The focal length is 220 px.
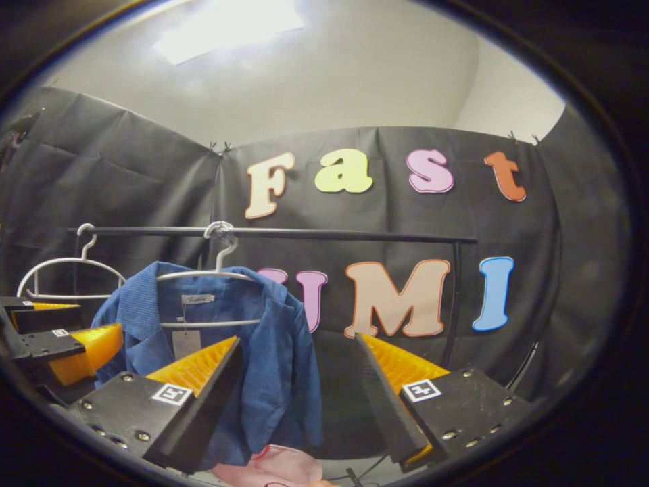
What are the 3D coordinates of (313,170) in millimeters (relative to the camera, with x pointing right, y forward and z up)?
(-45, 946, 386)

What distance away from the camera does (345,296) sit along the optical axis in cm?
72.6

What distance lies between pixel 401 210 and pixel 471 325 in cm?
56.5

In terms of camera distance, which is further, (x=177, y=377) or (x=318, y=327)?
(x=318, y=327)

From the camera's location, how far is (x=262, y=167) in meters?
1.04

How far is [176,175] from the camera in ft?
2.76

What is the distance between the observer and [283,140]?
1.08 m

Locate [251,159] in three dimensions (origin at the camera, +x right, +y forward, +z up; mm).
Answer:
(-402, 1096, 553)

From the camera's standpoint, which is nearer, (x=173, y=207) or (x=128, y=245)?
(x=128, y=245)

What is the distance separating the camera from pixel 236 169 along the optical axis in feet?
3.63

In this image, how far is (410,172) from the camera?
32.30 inches

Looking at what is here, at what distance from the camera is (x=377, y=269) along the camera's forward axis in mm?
699

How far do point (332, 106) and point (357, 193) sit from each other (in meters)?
0.87

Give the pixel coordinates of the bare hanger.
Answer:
(65,270)

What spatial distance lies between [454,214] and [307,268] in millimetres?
625

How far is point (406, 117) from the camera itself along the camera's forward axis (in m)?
1.04

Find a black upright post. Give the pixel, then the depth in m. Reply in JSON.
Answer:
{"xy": [455, 297], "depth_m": 0.379}

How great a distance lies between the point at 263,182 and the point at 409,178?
2.252 feet
